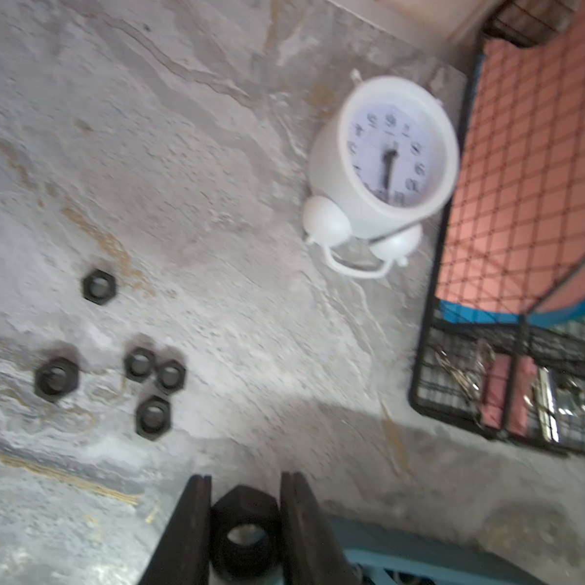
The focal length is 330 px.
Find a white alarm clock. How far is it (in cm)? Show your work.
Position in the image: (385, 149)
Edges: (314, 143), (437, 210)
Size in pixels = √((437 - 314)² + (210 - 143)²) = 140 px
Physical size ≈ 8.7 cm
Depth = focal length × physical size / size in pixels = 330 × 8.7 / 140 = 20.5 cm
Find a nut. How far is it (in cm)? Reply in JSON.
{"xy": [151, 417], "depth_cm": 19.5}
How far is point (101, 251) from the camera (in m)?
0.197
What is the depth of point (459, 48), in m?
0.278
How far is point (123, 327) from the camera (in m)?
0.197
